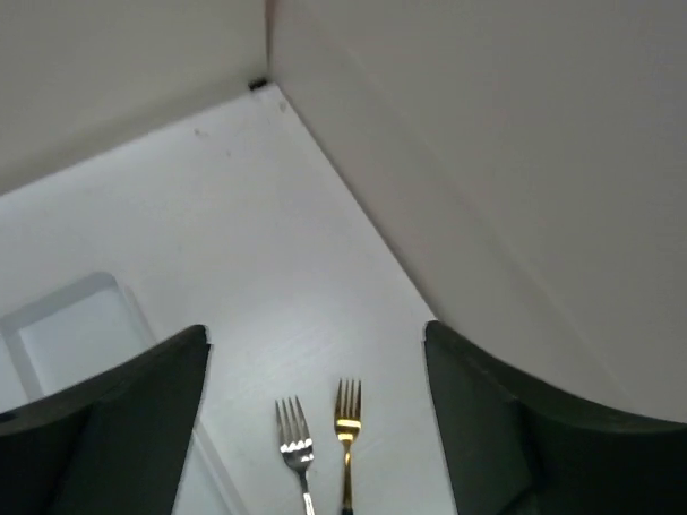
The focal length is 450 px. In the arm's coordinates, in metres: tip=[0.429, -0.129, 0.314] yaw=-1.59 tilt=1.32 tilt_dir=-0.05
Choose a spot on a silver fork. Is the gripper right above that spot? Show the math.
Silver fork: at (295, 441)
Where the gripper would land: (285, 428)
Error right in the picture ≈ 0.009 m
Error up in the picture ≈ -0.011 m
Picture right, in the arm's axes = (cos(yaw), sin(yaw)) = (cos(-1.59), sin(-1.59)) = (-0.019, -1.000)
Picture up, in the arm's axes = (-sin(yaw), cos(yaw)) = (1.000, -0.019)
Move = error right × picture right + error up × picture up = 0.009 × (-0.019, -1.000) + (-0.011) × (1.000, -0.019) = (-0.011, -0.009) m
New position = tip + move = (0.429, -0.129) + (-0.011, -0.009) = (0.418, -0.138) m
Distance to move = √((-0.011)² + (-0.009)²) = 0.014 m
Lined up (within 0.02 m)? 0.014 < 0.02, so yes
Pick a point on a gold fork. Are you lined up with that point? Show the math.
Gold fork: at (348, 406)
Where the gripper would land: (285, 428)
Error right in the picture ≈ 0.057 m
Error up in the picture ≈ 0.020 m
Picture right, in the arm's axes = (cos(yaw), sin(yaw)) = (cos(-1.59), sin(-1.59)) = (-0.019, -1.000)
Picture up, in the arm's axes = (-sin(yaw), cos(yaw)) = (1.000, -0.019)
Move = error right × picture right + error up × picture up = 0.057 × (-0.019, -1.000) + 0.020 × (1.000, -0.019) = (0.019, -0.057) m
New position = tip + move = (0.429, -0.129) + (0.019, -0.057) = (0.448, -0.186) m
Distance to move = √(0.019² + (-0.057)²) = 0.060 m
Lined up (within 0.02 m)? 0.060 ≥ 0.02, so no
